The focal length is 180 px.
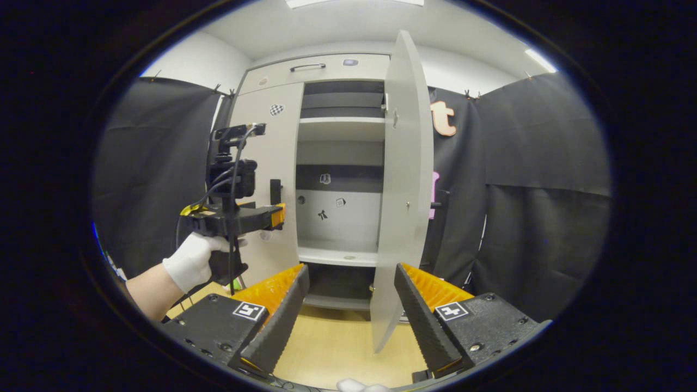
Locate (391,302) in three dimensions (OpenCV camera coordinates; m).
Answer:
(0.072, 0.198, 0.245)

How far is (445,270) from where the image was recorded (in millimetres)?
980

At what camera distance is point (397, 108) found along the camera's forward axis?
0.267 m

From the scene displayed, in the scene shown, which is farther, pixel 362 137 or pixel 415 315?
pixel 362 137

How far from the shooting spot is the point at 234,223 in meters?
0.172

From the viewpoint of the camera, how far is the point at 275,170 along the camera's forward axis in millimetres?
427

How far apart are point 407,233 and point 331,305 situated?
533 mm

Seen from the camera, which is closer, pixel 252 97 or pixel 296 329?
pixel 252 97

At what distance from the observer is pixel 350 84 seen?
0.424 m

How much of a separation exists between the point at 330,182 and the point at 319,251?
1.163 feet

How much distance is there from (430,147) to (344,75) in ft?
1.394

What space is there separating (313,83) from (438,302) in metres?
0.602

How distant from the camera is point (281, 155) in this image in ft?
1.382

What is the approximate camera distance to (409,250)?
198mm

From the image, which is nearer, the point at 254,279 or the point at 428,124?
the point at 428,124

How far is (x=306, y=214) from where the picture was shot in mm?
813

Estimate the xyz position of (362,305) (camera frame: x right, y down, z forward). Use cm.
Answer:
(4.8, 43.9, 53.6)

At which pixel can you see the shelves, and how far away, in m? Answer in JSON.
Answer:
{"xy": [338, 253], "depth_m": 0.584}

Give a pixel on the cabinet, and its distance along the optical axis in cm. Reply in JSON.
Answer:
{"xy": [328, 72], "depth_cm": 39.0}
